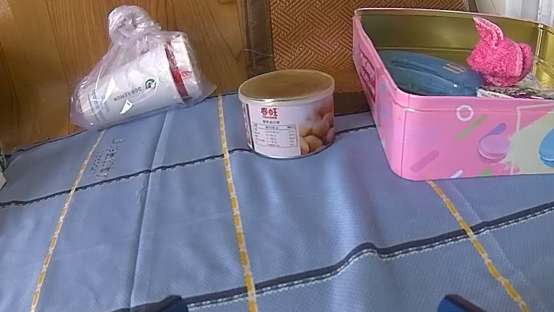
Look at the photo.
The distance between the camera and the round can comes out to 0.31 metres.
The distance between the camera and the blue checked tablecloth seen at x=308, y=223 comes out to 0.27 metres.
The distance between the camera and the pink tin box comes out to 0.27 metres.
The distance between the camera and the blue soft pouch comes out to 0.37 metres.
